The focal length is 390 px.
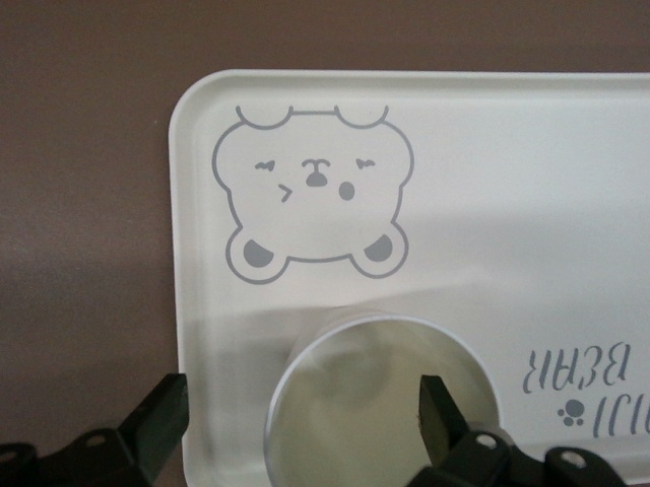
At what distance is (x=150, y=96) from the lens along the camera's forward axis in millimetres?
197

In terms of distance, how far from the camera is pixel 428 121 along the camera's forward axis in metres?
0.21

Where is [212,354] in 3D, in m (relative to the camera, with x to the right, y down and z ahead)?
(-0.058, 0.053, 0.197)

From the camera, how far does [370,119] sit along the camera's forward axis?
0.675ft

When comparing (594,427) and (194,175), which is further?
(594,427)

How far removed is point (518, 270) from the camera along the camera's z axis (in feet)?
0.70

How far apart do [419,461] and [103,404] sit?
15.8 centimetres

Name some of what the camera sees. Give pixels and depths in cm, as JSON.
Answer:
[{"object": "upright cup", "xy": [355, 406], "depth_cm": 20.1}]

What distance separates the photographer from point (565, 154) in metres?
0.22

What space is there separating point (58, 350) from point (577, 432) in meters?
0.28

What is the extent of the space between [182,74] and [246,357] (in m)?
0.15

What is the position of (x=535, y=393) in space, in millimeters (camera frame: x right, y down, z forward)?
(115, 80, 216)

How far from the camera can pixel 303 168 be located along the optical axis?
0.20 meters

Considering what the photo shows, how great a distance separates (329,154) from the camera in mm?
204

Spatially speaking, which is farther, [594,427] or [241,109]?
[594,427]

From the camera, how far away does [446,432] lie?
0.376 feet
